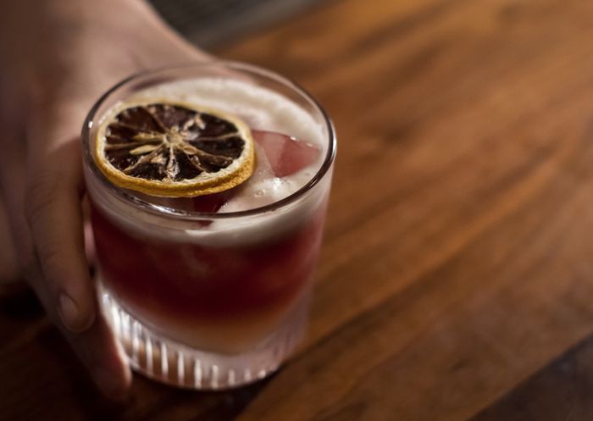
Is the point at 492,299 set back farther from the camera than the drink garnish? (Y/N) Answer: Y.
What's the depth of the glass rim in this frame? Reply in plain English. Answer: The glass rim is at a depth of 35.5 centimetres.
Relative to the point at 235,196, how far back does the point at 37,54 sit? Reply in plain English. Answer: Along the viewing axis, the point at 37,54 lies beyond the point at 235,196 by 10.0 centimetres.
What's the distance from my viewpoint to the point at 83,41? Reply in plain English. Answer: The camera is separated from the point at 83,41 by 47.6 centimetres.
